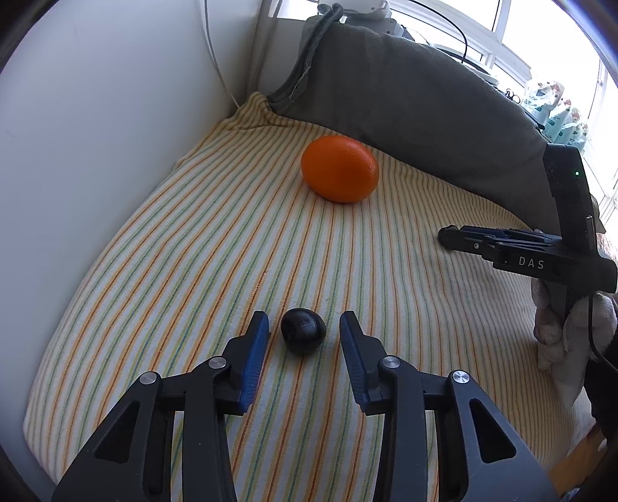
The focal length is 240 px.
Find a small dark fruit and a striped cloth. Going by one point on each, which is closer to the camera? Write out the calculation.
Small dark fruit: pixel (303, 331), depth: about 11.1 cm
Striped cloth: pixel (193, 250), depth: about 14.3 cm
Depths: 11.1 < 14.3
Closer to the camera: small dark fruit
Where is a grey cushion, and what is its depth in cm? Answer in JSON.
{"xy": [406, 97], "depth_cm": 25.0}
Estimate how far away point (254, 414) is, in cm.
9.0
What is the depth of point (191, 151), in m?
0.226
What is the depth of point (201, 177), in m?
0.198
